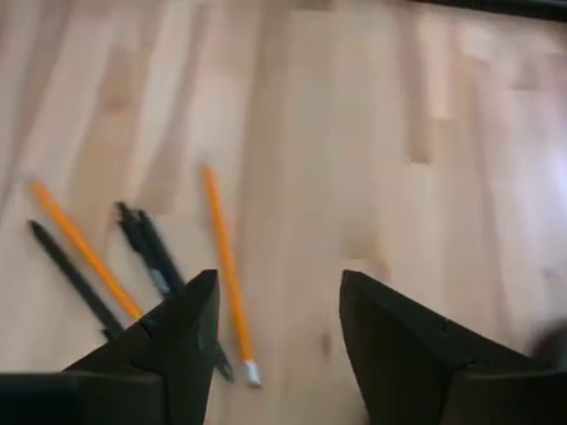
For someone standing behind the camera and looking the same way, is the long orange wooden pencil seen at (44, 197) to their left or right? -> left
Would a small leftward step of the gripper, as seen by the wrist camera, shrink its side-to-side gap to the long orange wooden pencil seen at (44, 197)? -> yes
